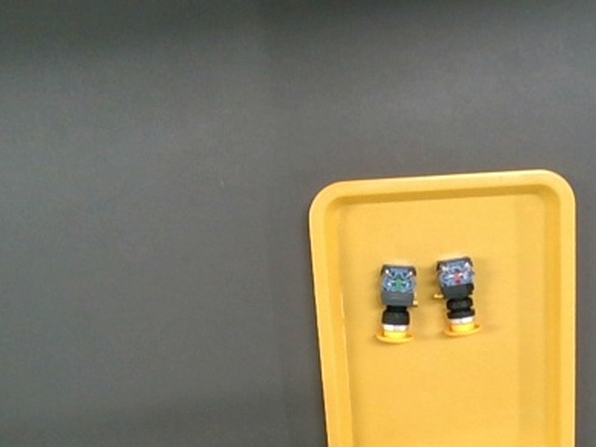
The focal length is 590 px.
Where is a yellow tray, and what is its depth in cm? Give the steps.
Pixel: (436, 409)
Edges: (319, 338), (573, 324)
Span in pixels = √((573 - 319)² + (338 - 324)²) = 254 px
Real span ≈ 26.6 cm
Distance from the camera = focal length · real span / span in pixels = 590 · 26.6 / 254 = 61.8 cm
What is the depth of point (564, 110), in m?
0.59
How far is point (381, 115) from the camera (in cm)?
59.8
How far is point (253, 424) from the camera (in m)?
0.67
